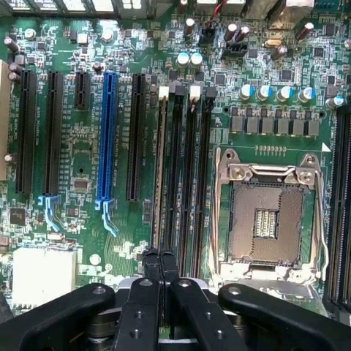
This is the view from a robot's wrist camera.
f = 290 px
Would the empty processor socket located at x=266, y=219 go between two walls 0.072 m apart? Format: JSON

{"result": true}

